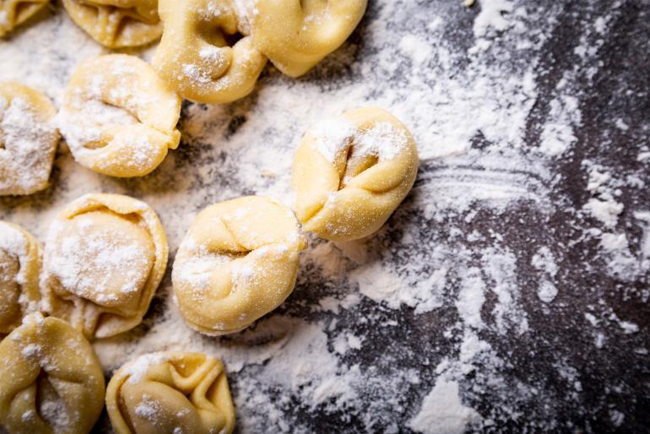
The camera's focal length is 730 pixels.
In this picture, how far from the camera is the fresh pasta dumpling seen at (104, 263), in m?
Around 0.20 m.
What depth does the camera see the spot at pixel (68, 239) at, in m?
Estimated at 0.20 m.
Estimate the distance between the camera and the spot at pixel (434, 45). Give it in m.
The spot at pixel (434, 45) sits about 0.20 m away.
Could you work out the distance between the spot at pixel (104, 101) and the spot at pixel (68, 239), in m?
They're about 0.04 m apart.
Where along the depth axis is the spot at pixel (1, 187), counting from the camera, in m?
0.20 m or so.
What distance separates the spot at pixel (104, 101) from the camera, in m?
About 0.20 m from the camera.
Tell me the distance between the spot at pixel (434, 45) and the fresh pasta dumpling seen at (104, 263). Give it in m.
Around 0.11 m.
